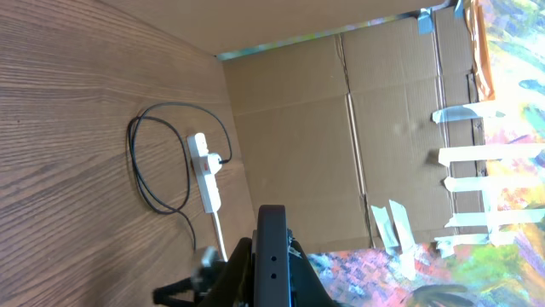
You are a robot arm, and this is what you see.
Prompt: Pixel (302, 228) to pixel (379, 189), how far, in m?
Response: Estimated: 0.328 meters.

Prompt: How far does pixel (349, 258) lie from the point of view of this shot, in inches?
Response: It's about 42.5 inches away.

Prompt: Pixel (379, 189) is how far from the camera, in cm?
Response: Depth: 101.8 centimeters.

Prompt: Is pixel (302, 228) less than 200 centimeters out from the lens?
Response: Yep.

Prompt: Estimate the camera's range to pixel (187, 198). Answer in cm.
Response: Maybe 64.0 centimeters.

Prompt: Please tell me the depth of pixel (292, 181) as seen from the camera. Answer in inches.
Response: 42.0 inches, roughly.

